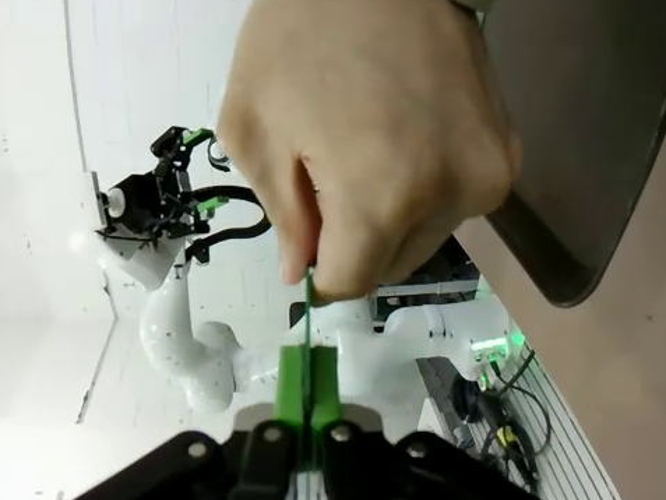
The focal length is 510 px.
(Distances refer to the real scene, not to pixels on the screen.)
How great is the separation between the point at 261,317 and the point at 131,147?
1.616 metres

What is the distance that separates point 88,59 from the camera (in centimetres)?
256.9

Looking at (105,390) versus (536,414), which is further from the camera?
(105,390)

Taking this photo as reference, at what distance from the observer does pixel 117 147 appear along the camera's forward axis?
2.883m

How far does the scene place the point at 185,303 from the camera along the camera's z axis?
93.4cm

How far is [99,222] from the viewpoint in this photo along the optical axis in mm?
580

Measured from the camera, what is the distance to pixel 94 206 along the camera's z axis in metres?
0.569

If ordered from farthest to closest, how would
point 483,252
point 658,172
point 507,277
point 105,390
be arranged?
point 105,390 > point 483,252 > point 507,277 > point 658,172

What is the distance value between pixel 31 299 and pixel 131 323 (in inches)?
32.24

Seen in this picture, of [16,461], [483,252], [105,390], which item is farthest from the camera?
[105,390]

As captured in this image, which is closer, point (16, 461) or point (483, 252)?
point (483, 252)

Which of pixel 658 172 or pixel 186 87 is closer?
pixel 658 172

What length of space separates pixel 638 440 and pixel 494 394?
561 mm

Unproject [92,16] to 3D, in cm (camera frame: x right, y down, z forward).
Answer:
(-137.7, -135.7, 244.2)

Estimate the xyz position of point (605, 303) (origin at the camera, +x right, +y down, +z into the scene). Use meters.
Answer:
(0.309, 0.062, 0.508)

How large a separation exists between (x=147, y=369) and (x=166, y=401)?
32.3cm

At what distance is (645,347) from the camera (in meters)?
0.437

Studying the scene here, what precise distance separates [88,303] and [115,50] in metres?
1.873

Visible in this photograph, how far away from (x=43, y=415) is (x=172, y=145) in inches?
114.71

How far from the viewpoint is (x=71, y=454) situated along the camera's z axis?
254.7 centimetres

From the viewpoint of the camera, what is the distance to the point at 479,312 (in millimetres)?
1026

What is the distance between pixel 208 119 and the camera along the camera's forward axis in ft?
9.560

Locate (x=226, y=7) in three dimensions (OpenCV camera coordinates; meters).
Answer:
(-0.595, -1.390, 2.593)
